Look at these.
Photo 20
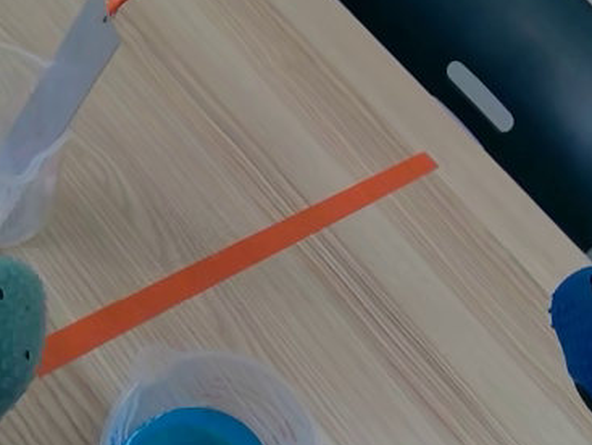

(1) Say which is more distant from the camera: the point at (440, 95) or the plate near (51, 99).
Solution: point at (440, 95)
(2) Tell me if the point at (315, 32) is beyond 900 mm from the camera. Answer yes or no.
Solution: no
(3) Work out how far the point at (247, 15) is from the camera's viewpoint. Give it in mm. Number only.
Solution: 591
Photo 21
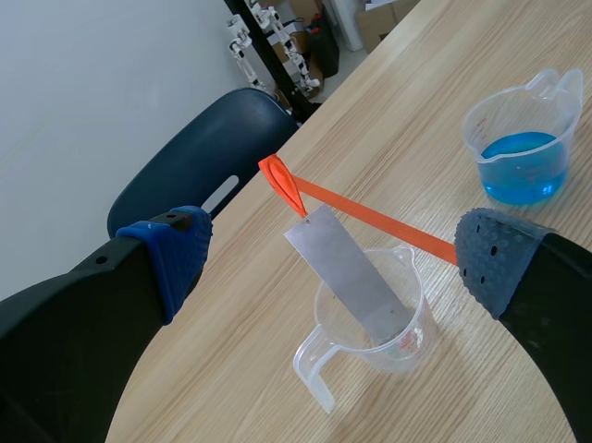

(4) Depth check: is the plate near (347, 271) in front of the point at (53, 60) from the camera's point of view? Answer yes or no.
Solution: yes
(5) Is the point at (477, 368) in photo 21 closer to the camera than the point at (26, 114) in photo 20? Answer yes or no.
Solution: yes
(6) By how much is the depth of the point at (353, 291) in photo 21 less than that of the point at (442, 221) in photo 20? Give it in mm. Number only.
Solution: 183
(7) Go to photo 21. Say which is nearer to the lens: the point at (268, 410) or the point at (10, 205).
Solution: point at (268, 410)
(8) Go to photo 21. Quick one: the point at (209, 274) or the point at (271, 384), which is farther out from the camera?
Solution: point at (209, 274)
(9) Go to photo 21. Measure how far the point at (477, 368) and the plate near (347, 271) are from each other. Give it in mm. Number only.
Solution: 134
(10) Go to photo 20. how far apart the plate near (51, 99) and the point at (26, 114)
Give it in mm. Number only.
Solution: 28
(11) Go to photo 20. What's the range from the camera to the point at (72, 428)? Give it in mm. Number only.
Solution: 338
